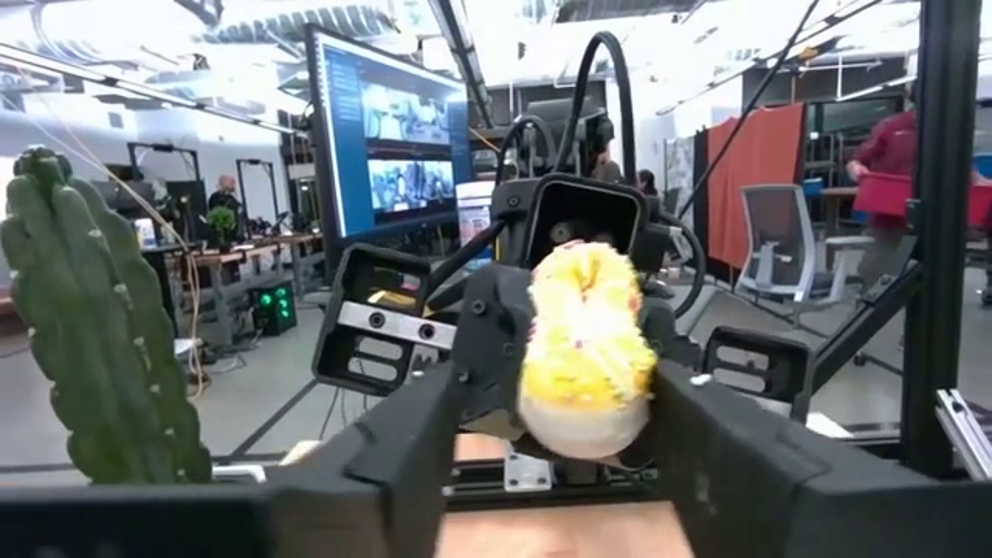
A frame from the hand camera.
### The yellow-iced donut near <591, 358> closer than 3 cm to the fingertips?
Yes.

